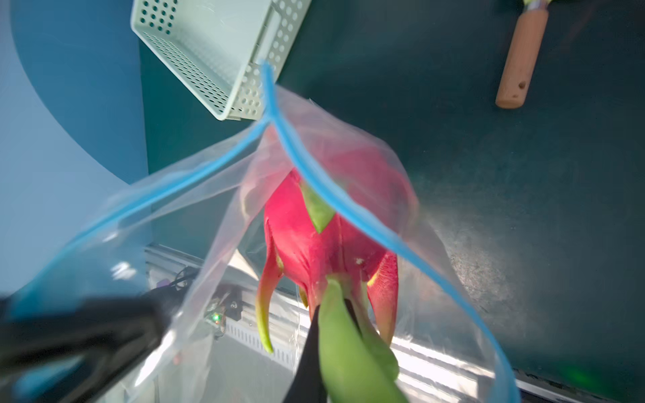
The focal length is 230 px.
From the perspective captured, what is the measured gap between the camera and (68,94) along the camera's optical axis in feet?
1.70

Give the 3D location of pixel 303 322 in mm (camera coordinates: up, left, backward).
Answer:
(-206, 32, -382)

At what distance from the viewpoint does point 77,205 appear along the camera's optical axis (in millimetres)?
546

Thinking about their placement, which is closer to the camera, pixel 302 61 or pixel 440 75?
pixel 440 75

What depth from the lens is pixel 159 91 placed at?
1.853 feet

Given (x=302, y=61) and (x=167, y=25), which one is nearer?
(x=302, y=61)

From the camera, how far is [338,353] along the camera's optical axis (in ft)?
0.21

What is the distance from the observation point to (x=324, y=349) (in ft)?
0.22

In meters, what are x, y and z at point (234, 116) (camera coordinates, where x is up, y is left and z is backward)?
(0.110, 0.138, -0.358)

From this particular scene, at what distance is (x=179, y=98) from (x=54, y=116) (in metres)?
0.28

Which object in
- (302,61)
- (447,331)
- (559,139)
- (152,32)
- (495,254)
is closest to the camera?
(559,139)

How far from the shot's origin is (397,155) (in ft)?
0.97

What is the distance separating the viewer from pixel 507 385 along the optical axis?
0.839 feet

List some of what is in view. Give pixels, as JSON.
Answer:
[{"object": "dragon fruit", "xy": [307, 241]}]

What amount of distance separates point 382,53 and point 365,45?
0.03 metres

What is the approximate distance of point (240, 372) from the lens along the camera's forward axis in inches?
18.89

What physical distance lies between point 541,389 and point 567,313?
0.269ft

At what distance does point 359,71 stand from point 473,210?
0.22m
